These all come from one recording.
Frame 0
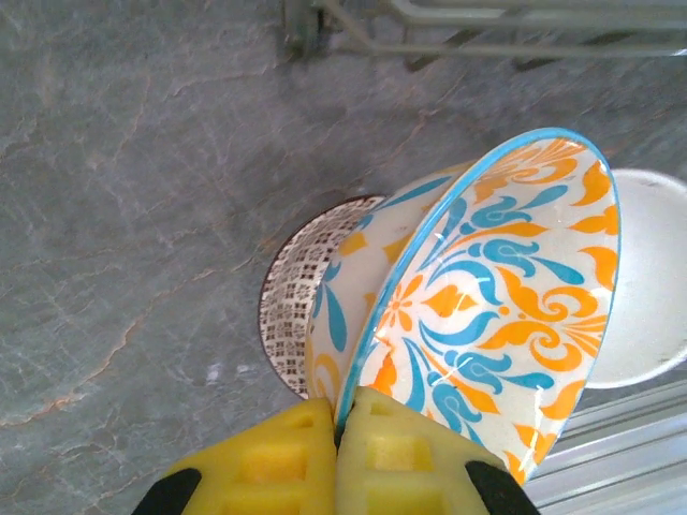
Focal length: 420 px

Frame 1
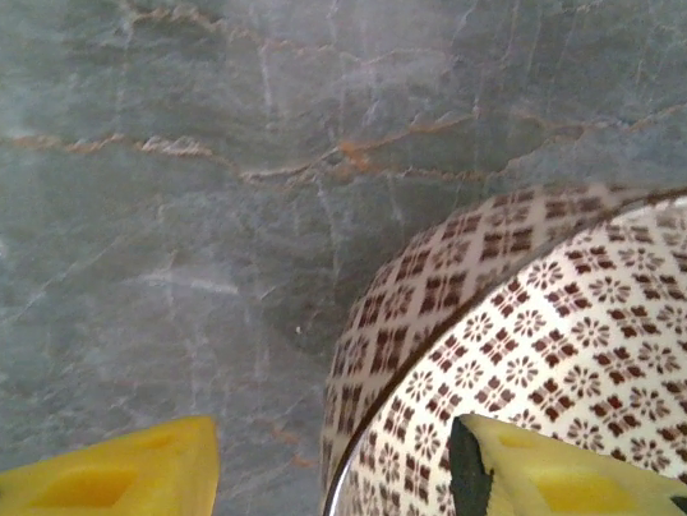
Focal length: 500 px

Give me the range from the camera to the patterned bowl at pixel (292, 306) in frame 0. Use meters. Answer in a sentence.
Along the camera's viewing axis, the patterned bowl at pixel (292, 306) in frame 0 is 0.189 metres out.
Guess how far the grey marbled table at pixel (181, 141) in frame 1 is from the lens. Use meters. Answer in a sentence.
The grey marbled table at pixel (181, 141) in frame 1 lies at roughly 0.110 metres from the camera.
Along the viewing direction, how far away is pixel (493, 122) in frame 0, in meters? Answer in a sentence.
From where the picture was taken, pixel (493, 122) in frame 0 is about 0.265 metres away.
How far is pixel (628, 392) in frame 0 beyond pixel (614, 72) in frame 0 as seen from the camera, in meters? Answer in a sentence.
From the camera, pixel (628, 392) in frame 0 is more distant than pixel (614, 72) in frame 0 by 0.057 metres.
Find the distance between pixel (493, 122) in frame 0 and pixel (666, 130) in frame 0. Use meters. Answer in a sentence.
Pixel (666, 130) in frame 0 lies at a distance from pixel (493, 122) in frame 0 of about 0.128 metres.
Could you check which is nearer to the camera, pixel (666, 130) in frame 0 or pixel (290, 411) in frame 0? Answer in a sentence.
Comparing pixel (666, 130) in frame 0 and pixel (290, 411) in frame 0, the smaller distance from the camera belongs to pixel (290, 411) in frame 0.
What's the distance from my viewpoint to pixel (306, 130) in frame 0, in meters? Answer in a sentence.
The estimated depth of pixel (306, 130) in frame 0 from the camera is 0.249 metres.
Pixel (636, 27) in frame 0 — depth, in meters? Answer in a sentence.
The z-distance from the camera to pixel (636, 27) in frame 0 is 0.267 metres.
